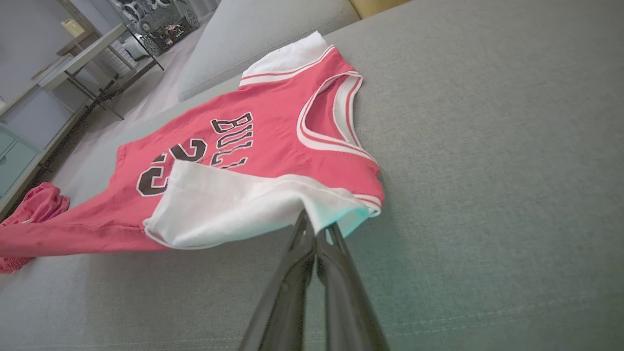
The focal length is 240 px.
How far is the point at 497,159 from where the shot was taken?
18.8cm

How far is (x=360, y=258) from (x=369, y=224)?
29 mm

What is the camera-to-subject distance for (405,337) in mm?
169

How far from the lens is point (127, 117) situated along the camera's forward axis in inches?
74.05

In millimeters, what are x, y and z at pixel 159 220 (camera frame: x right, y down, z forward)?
(-96, 16, 149)

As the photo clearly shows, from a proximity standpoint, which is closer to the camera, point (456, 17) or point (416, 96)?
point (416, 96)

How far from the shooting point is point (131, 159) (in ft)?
1.275

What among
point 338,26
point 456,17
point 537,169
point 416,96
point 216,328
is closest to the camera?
point 537,169

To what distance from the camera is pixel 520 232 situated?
0.162 meters

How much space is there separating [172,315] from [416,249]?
246mm

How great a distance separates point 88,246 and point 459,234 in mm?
345

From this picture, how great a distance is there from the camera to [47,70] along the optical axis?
1.932 m

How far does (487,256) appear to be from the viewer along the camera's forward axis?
16.5 centimetres

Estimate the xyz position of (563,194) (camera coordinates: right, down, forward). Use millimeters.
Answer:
(174, -1, 159)

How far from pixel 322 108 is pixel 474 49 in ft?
0.583

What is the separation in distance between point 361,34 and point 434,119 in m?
0.231

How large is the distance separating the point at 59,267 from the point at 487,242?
0.545 metres

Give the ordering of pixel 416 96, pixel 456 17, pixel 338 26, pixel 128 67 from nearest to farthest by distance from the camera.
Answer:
pixel 416 96 < pixel 456 17 < pixel 338 26 < pixel 128 67

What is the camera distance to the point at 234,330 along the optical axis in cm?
21.6

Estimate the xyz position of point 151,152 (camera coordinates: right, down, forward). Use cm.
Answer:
(-25.2, -6.7, 37.1)

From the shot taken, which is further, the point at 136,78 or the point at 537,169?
the point at 136,78

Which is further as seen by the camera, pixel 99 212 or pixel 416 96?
pixel 99 212

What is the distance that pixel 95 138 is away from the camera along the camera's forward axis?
6.286 ft
